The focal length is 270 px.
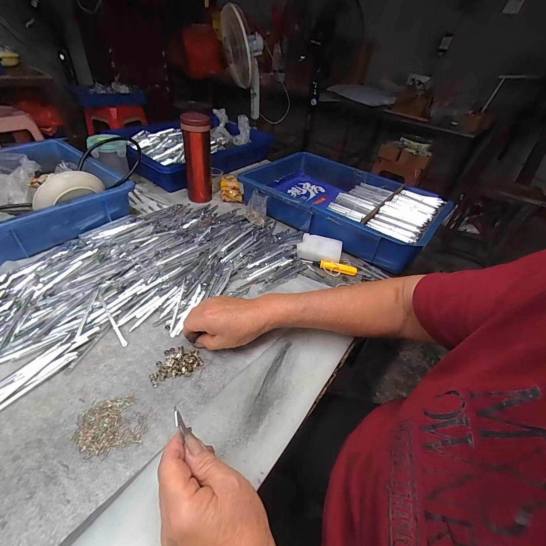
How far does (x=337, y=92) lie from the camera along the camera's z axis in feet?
5.20

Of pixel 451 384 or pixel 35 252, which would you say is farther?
pixel 35 252

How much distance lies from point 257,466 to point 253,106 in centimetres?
204.9

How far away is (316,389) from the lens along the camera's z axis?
33.2cm

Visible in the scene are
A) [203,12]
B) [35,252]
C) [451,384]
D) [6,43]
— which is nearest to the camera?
[451,384]

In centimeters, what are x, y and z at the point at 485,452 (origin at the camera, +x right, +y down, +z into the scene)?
(14.5, 12.2, 18.7)

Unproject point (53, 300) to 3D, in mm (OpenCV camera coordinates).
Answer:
(-302, 38, 373)

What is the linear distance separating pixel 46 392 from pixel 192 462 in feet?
0.68

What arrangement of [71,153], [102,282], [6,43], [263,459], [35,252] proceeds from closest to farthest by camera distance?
1. [263,459]
2. [102,282]
3. [35,252]
4. [71,153]
5. [6,43]

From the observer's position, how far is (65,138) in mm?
1767

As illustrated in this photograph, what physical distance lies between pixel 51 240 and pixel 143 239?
16.7 centimetres

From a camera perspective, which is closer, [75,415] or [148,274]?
[75,415]

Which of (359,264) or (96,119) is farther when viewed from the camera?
(96,119)

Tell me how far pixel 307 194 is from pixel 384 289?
46.7 cm

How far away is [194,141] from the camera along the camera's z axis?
1.893ft

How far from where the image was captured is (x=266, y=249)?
1.688ft

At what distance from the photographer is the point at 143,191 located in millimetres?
664

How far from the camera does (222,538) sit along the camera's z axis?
0.19m

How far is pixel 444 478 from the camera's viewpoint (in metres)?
0.20

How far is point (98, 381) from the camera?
1.052 feet

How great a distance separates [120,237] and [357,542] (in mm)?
527

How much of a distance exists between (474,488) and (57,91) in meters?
2.22

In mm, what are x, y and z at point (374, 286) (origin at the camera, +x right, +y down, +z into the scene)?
(129, 17, 349)
